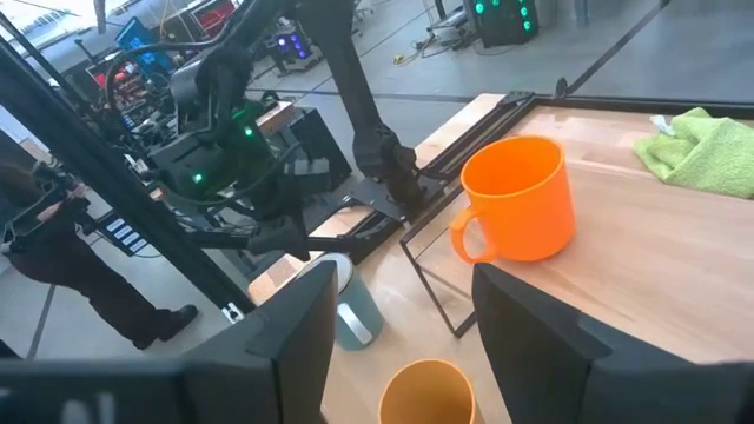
Is the small orange mug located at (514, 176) narrow enough to fit between gripper fingers that open to 200 mm?
A: Yes
B: No

A

Pretend the robot grabs the green cloth located at (700, 159) and brings it to the small orange mug. Does the gripper carry it left or right in the frame?
A: left
B: right

A

which direction does the green cloth located at (700, 159) need to be dragged to reach the tan cup, right or left?
A: left
B: right

A

To get to the tan cup, what vertical direction in the photo does the green cloth located at (700, 159) need to move in?
A: up
B: down

B

In the image, should the tan cup move up or down to reach the small orange mug?
A: up
B: down

A

